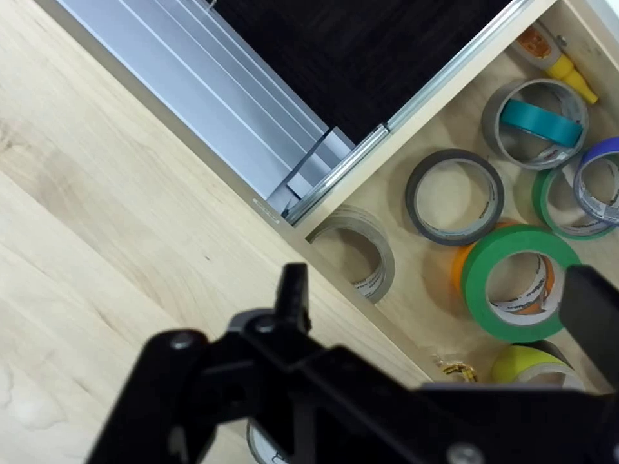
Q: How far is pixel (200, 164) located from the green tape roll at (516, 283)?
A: I'd say 35.5cm.
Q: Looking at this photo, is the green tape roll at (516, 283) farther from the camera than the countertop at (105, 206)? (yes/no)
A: Yes
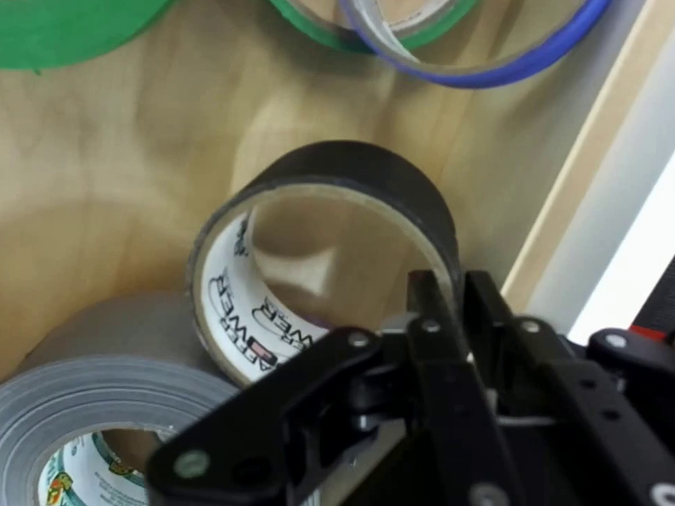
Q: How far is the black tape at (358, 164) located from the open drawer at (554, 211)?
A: I'd say 6.2cm.
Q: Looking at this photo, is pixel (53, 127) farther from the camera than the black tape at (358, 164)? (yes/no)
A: Yes
